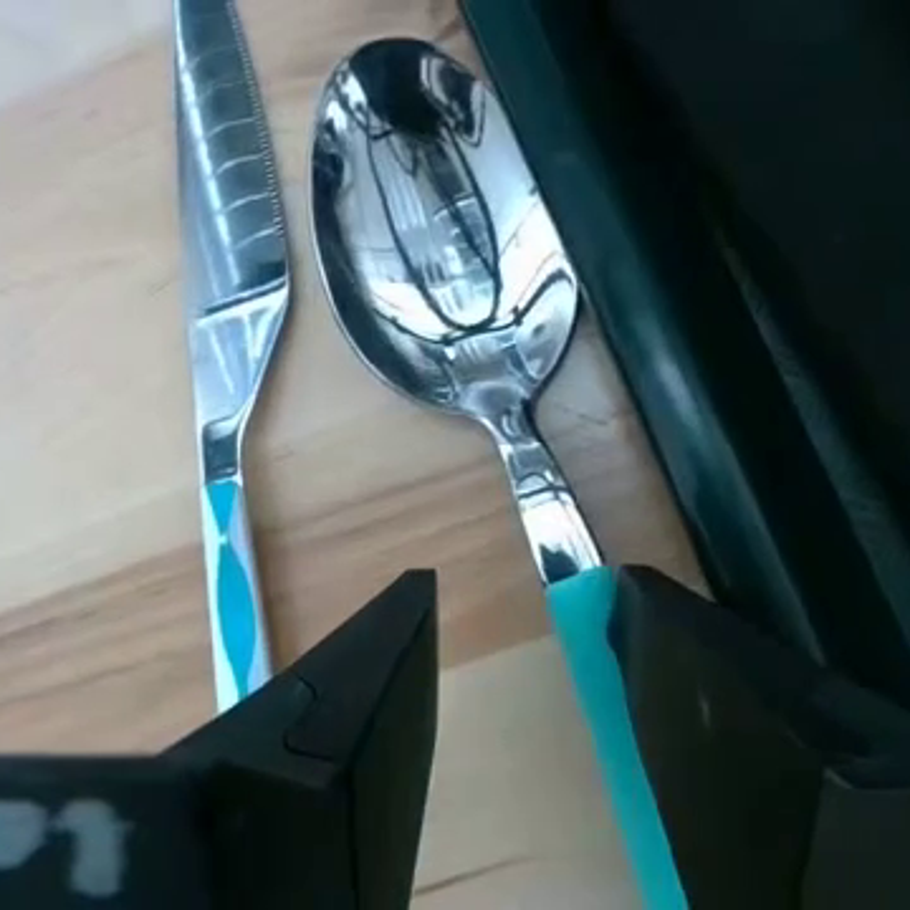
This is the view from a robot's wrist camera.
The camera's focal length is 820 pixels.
Is the spoon leftward or rightward of the gripper?
left
tcp to the blue handle at (582, 595) along the approach axis, how far
Give it in inches.
0.3
depth from camera for the spoon
Give it in inches.
5.3
